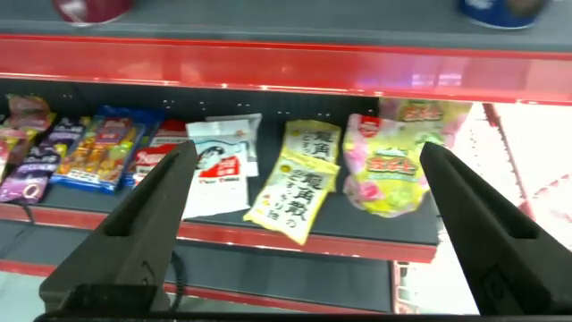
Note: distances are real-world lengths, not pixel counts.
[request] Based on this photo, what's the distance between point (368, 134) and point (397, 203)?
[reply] 155 mm
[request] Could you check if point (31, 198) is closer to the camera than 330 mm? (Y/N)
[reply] N
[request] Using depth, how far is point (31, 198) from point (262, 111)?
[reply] 550 mm
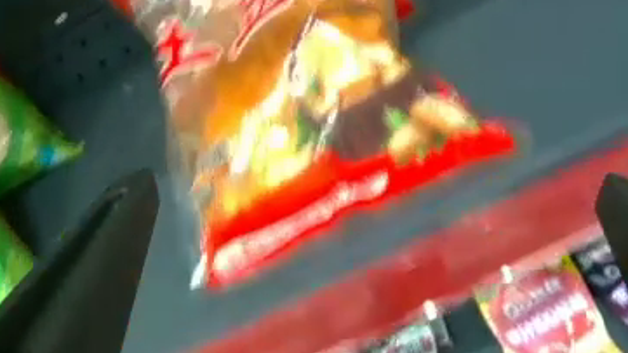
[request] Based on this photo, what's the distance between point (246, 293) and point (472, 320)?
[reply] 433 mm
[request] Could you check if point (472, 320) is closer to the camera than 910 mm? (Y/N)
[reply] Y
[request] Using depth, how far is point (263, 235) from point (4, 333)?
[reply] 218 mm
